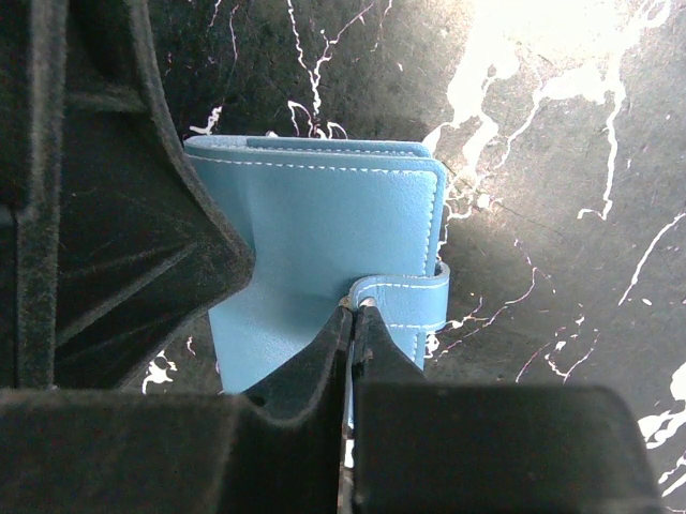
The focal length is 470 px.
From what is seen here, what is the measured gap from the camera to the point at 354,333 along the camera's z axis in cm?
12.1

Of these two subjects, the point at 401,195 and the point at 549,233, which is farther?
the point at 549,233

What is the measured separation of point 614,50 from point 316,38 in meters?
0.09

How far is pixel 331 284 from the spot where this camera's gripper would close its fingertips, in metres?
0.01

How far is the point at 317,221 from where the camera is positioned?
142mm

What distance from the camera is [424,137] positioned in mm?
145

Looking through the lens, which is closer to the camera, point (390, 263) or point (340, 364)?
point (340, 364)

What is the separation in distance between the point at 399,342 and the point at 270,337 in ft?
0.15

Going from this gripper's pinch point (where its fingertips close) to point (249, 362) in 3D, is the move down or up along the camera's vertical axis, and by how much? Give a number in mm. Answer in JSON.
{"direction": "down", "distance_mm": 20}

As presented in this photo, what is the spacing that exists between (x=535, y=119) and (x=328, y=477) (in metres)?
0.12

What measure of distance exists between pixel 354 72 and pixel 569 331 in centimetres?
12.7

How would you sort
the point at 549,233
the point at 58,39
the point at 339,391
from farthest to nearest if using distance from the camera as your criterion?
the point at 549,233 → the point at 339,391 → the point at 58,39

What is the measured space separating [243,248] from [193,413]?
0.11m

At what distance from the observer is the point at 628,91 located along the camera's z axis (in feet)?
0.44

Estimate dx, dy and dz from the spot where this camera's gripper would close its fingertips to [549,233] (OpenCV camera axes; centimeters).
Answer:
(6.9, -2.7, 0.9)

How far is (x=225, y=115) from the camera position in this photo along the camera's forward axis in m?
0.15

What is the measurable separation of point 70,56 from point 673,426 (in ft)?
0.84

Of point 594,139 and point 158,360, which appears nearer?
point 594,139

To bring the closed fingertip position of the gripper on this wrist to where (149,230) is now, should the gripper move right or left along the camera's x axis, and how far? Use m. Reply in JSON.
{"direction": "left", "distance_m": 0.046}

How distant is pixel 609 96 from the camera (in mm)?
135

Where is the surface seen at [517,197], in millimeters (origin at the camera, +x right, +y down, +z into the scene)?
(59, -20, 153)

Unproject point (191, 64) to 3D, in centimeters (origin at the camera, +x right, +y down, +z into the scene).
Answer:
(-4.4, -5.6, 13.9)

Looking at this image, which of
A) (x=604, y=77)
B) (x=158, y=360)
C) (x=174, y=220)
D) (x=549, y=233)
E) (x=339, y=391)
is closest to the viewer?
(x=339, y=391)

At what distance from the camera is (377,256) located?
14.6 cm

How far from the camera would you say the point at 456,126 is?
14.3 cm

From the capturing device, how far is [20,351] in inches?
2.90

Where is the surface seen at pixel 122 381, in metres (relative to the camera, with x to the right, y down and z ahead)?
(-0.047, 0.027, 0.103)
